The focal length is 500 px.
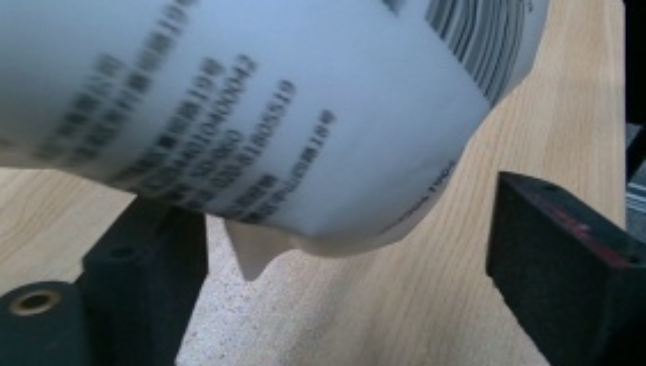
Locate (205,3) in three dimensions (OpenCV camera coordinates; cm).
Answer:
(-1.5, -2.3, 6.2)

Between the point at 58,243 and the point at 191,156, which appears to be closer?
the point at 191,156

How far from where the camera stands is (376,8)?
0.078m

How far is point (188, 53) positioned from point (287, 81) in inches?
0.60

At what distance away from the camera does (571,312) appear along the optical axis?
79 mm

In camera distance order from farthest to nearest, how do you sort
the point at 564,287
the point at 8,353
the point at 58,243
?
the point at 58,243, the point at 564,287, the point at 8,353

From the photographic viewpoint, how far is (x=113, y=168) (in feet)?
0.233

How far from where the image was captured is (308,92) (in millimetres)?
75

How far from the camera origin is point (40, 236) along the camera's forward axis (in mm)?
196

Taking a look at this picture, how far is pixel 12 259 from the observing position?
18.0cm

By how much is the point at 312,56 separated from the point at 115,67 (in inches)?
1.09

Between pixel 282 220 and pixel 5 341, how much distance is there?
0.046 metres

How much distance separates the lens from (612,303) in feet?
0.234

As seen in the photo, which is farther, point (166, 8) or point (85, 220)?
point (85, 220)

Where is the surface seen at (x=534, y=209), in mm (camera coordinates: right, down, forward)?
(37, 5, 88)

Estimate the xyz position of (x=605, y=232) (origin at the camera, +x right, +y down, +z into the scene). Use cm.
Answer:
(4.4, 0.8, 8.0)

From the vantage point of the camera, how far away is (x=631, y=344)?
7.3 centimetres

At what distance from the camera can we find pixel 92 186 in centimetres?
24.3

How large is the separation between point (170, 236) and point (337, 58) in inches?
1.52

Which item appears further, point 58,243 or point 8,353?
point 58,243

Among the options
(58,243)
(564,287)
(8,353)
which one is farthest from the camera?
(58,243)

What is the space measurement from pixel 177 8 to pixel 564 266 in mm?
69
